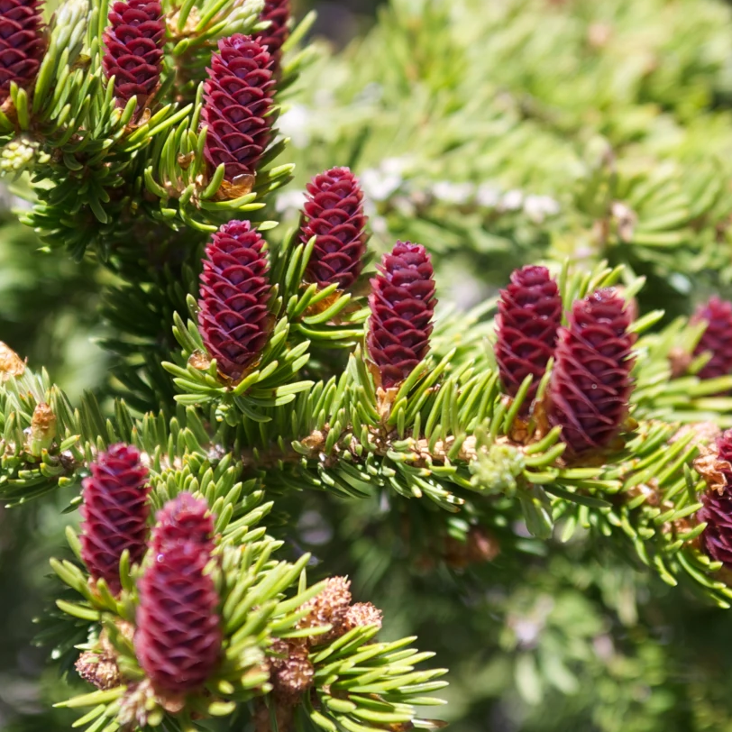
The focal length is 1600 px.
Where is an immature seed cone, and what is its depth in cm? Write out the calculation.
Location: (180, 600)
Edge pixels: (174, 693), (187, 492)
Apparent span = √((187 − 174)² + (693 − 492)²) = 201 px
Actual span ≈ 2.9 cm
Depth = focal length × actual span ÷ apparent span = 1600 × 2.9 ÷ 201 = 23.1 cm
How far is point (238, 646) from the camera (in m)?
0.237
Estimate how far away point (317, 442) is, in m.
0.268
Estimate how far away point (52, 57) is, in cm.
26.2
